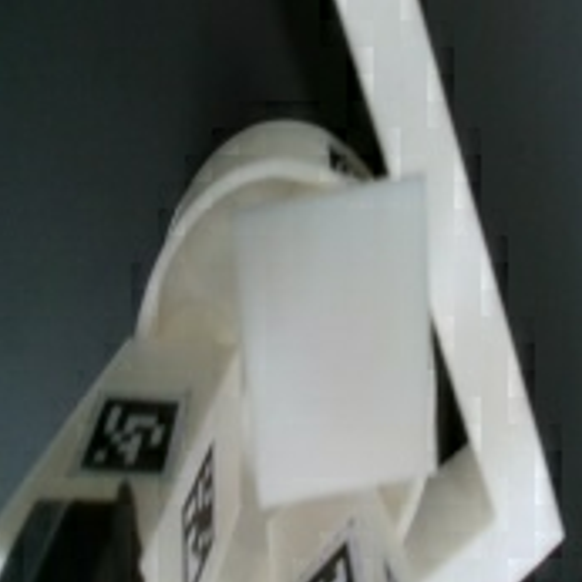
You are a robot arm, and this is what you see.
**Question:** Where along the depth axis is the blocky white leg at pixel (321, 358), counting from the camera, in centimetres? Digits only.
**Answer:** 9.7

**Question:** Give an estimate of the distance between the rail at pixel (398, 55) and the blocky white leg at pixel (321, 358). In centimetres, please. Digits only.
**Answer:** 7.7

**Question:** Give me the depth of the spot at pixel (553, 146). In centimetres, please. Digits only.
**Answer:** 18.9

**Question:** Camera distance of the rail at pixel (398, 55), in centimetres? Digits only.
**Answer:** 15.3

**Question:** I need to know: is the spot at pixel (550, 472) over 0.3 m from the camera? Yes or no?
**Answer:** no

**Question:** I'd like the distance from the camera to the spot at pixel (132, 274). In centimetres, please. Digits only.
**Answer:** 19.9

